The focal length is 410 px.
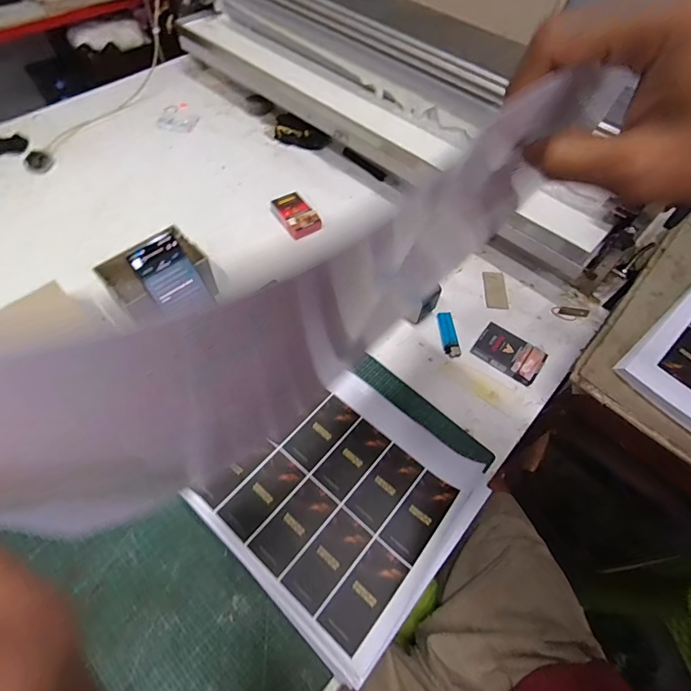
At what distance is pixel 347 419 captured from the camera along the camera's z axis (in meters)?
0.522

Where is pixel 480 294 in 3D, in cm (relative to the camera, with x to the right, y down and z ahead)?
(24.0, -9.1, 72.0)

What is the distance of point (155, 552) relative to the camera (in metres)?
0.486

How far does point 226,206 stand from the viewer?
0.828 m

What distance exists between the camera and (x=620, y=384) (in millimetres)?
526

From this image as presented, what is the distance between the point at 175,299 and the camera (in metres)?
0.594

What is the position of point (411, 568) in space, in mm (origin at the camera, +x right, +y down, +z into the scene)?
(70, 236, 428)

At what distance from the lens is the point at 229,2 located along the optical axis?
996 mm

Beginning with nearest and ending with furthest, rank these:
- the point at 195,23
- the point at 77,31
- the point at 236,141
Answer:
the point at 236,141 → the point at 195,23 → the point at 77,31

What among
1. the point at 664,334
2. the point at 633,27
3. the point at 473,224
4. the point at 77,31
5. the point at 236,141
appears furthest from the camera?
the point at 77,31

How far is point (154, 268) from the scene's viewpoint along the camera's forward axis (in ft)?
1.896

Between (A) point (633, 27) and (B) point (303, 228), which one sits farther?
(B) point (303, 228)

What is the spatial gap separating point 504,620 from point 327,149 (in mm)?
944

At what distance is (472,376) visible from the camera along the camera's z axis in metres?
0.630

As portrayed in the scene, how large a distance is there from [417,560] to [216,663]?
0.242 m

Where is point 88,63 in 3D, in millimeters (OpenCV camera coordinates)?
(-1007, -1103, 1588)

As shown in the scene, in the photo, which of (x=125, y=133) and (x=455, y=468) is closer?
(x=455, y=468)

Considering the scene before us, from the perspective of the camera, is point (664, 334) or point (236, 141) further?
point (236, 141)

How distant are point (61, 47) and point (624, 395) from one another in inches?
94.78

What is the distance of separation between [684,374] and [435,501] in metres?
0.363

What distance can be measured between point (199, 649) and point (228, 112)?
1.091 meters

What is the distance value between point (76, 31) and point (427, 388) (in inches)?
79.78

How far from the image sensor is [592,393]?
1.720 ft
